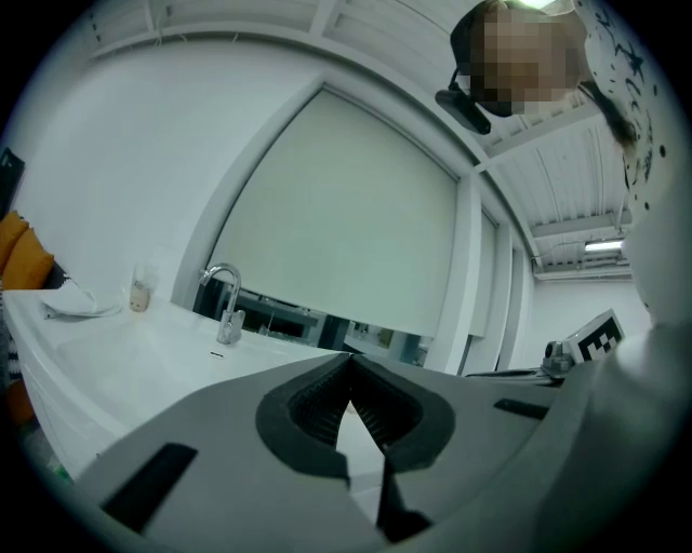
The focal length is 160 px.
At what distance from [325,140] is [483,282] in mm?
2005

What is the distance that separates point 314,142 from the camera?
0.822 m

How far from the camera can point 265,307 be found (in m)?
1.220

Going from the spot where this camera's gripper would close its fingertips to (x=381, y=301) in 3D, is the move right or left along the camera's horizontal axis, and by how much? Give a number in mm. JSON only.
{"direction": "right", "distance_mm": 194}

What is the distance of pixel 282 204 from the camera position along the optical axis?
75.5 cm

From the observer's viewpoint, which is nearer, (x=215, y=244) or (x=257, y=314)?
(x=215, y=244)

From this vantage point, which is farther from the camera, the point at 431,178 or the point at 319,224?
the point at 431,178

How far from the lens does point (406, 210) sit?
3.487 ft

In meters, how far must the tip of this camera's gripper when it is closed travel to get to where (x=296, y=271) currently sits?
0.717

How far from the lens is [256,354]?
468 mm

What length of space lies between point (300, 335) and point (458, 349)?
1.278 meters

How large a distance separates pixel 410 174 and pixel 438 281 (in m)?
0.865

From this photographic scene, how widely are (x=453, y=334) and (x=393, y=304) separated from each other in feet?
1.830

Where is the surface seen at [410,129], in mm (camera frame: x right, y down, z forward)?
(550, -1278, 1090)

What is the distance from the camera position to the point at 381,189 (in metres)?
0.988

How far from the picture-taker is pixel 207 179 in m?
0.466

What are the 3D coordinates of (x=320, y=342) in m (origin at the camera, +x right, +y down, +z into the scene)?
(-0.182, 0.465, 1.053)

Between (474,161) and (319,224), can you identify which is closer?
(319,224)

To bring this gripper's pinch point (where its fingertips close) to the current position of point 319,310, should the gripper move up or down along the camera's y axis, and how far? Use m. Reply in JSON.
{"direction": "down", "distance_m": 0.130}

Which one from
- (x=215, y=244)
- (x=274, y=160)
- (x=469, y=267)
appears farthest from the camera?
(x=469, y=267)

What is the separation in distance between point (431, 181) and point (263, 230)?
137.3 cm

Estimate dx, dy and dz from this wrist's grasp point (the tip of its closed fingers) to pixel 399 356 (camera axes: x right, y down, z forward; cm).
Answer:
(47.9, 71.7, 128.3)

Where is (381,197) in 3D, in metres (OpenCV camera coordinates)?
(0.219, -0.504, 0.986)

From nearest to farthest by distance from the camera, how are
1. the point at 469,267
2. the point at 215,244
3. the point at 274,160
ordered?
1. the point at 215,244
2. the point at 274,160
3. the point at 469,267

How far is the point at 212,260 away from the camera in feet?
2.052

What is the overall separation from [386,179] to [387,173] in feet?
0.205

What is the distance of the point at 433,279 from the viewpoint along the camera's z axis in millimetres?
1145
